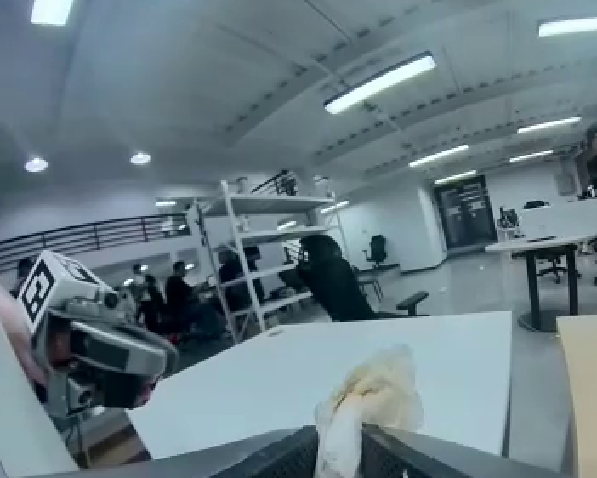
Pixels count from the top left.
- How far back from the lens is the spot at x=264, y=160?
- 4556 mm
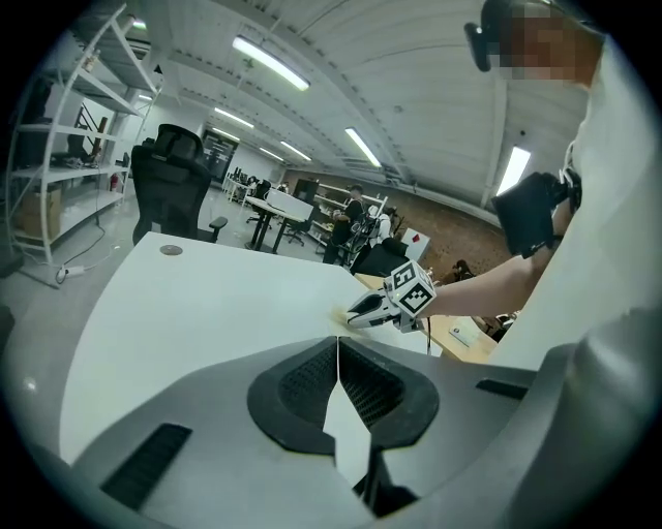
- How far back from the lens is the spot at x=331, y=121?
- 2668 mm
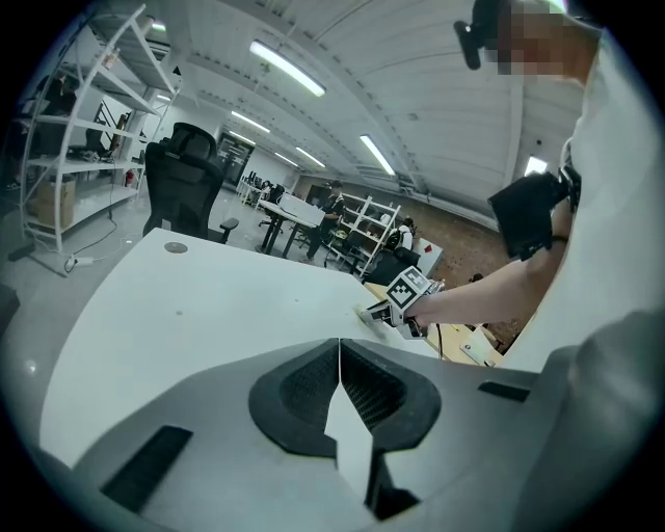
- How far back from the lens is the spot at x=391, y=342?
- 399 mm
